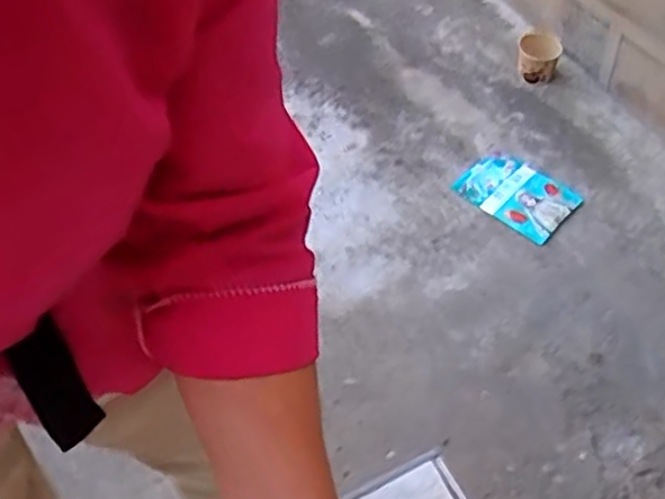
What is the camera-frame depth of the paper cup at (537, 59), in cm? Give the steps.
Edge pixels: (534, 29), (534, 84)
Actual size across the line of sight ≈ 14.3 cm
Size in pixels = 84 - 29 = 55 px
Focal length ≈ 720 px
Distance = focal length · actual size / size in pixels = 720 · 14.3 / 55 = 187.2 cm
